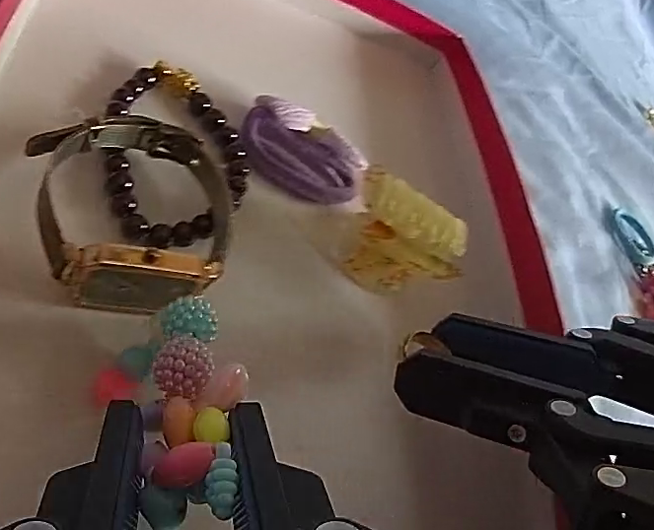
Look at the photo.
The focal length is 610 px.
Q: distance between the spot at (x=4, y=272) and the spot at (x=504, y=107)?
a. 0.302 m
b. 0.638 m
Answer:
a
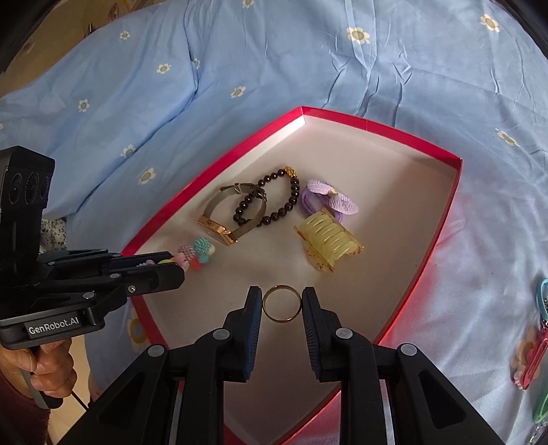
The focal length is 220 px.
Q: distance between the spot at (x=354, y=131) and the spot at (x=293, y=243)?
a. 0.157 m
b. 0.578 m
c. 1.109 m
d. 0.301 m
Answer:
a
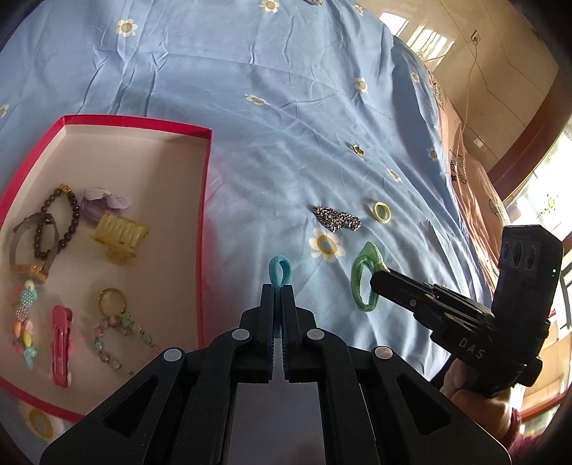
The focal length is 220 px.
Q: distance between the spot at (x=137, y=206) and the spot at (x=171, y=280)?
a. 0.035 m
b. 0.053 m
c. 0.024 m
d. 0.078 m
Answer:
d
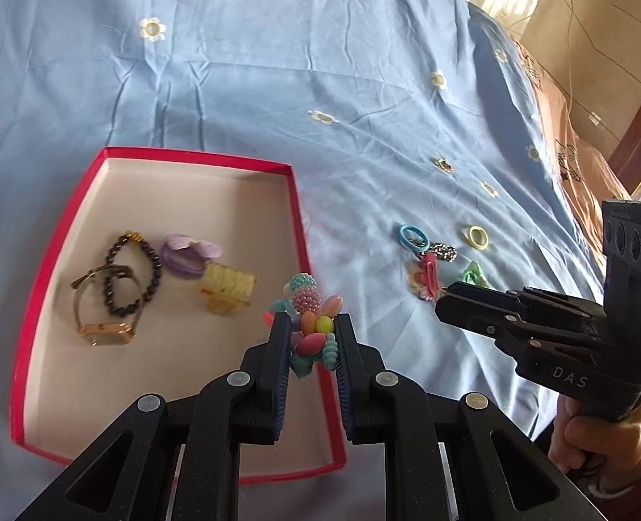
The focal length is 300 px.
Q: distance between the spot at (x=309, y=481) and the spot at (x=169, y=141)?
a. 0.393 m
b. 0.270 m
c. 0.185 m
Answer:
a
